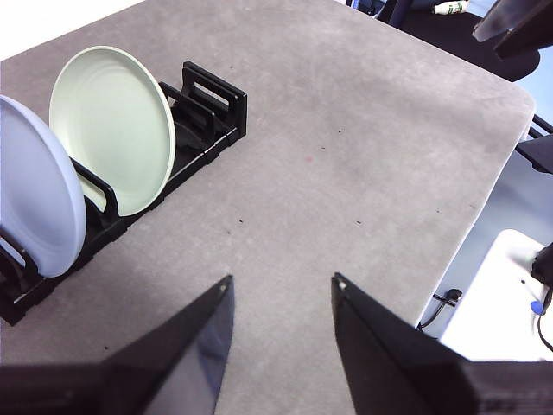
Is the green plate at (112, 124) beyond where the jaws end up after a 70 cm advance along their pointing direction? Reply YES or NO.

NO

Is the blue plate at (34, 198) beyond where the jaws end up after a 18 cm advance along their pointing direction? Reply YES or NO.

YES

How far is the green plate at (112, 124) laterally from where the fingertips are? [cm]

Left 21.1 cm

If you want to line up with the blue plate at (34, 198), is it a left or a right move?

Left

